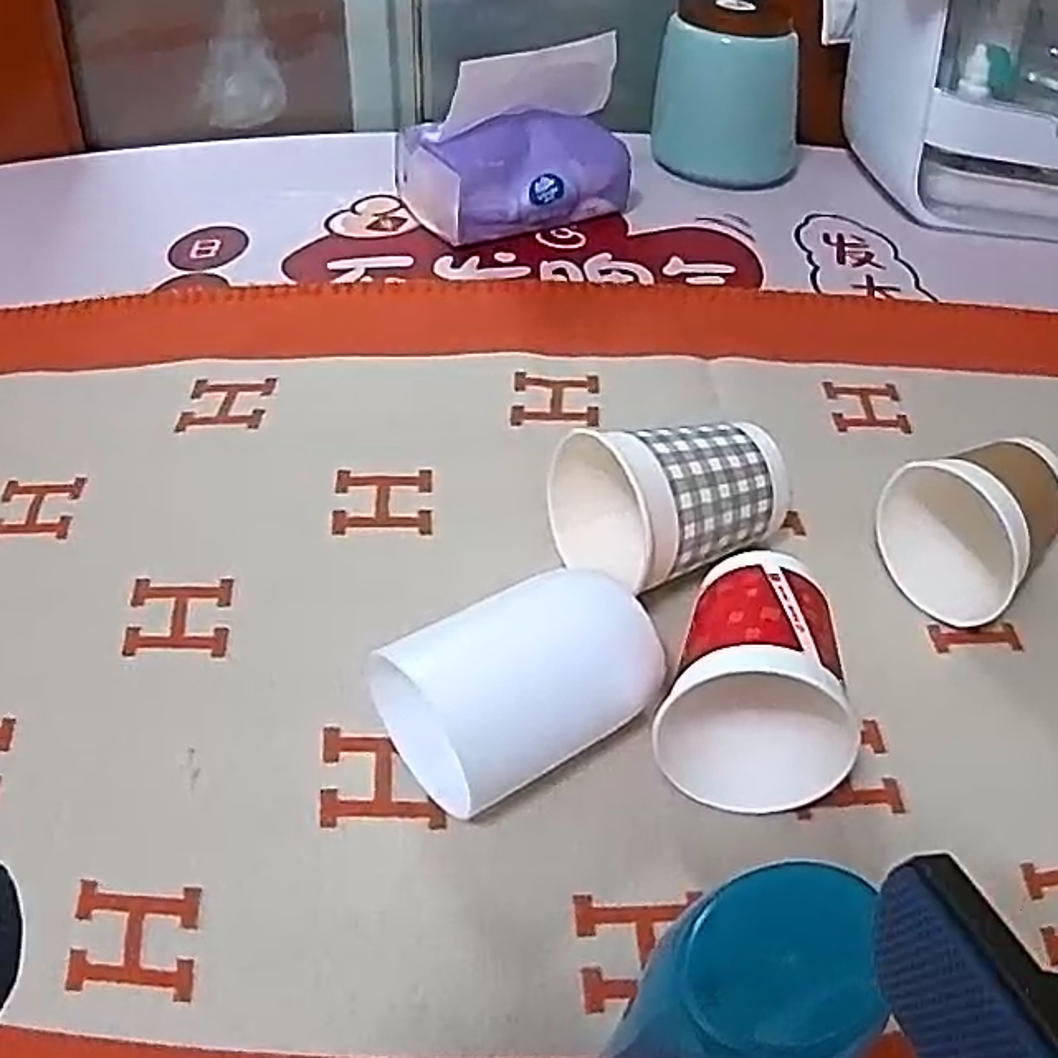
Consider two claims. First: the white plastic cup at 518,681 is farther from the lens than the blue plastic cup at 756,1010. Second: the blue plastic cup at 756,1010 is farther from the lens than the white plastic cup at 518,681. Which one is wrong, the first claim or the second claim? the second claim
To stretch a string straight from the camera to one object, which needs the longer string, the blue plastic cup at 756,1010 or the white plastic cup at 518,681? the white plastic cup
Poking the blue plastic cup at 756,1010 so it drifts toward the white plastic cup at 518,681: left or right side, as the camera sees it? right
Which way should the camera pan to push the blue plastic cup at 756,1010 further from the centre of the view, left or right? left
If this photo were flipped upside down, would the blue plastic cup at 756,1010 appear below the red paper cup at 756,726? no
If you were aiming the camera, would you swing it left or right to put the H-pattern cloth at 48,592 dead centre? left
